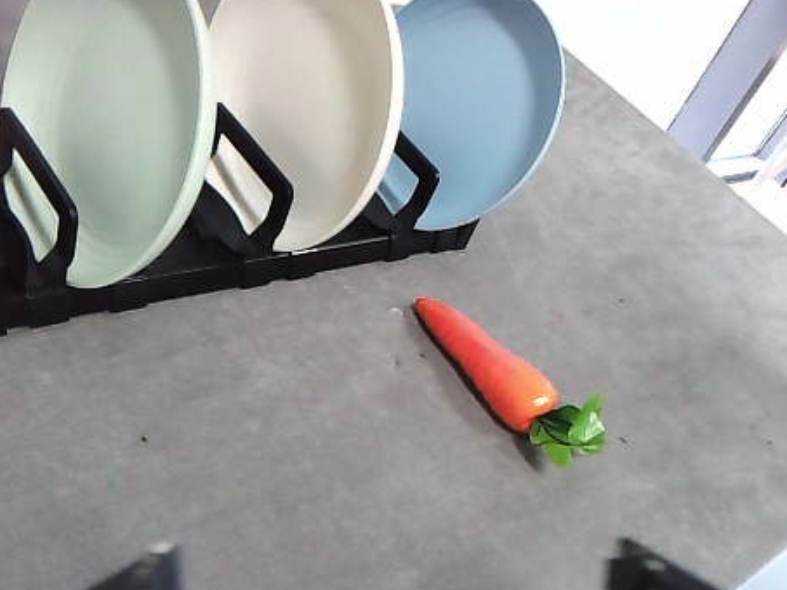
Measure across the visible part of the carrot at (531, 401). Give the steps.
Actual span ≈ 14.0 cm
Opposite edges: (440, 346), (603, 445)
Apparent span = √((603 - 440)² + (445 - 346)²) = 191 px
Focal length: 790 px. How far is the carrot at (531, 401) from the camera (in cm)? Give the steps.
Distance from the camera = focal length · actual span / apparent span = 790 · 14.0 / 191 = 57.9 cm
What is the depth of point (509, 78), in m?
0.627
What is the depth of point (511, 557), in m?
0.486
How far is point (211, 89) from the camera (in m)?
0.417
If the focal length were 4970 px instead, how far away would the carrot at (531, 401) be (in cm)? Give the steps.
Distance from the camera = focal length · actual span / apparent span = 4970 · 14.0 / 191 = 364.3 cm
